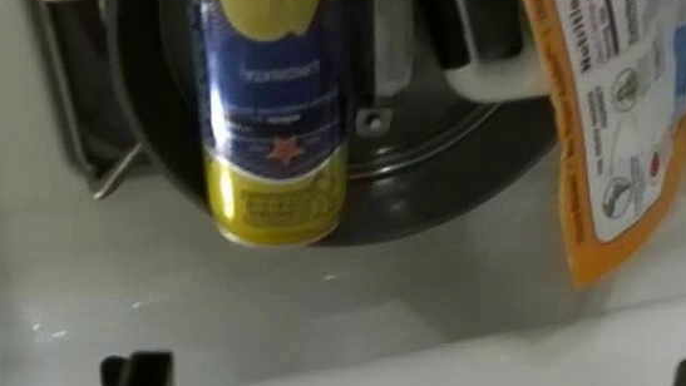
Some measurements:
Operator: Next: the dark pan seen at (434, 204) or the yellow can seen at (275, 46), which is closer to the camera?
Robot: The yellow can is closer.
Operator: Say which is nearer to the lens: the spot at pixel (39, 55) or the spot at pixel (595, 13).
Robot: That would be the spot at pixel (595, 13).
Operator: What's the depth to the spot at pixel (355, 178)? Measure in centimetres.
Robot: Maybe 41.7cm.
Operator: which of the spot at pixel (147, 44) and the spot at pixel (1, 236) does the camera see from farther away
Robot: The spot at pixel (1, 236) is further away.
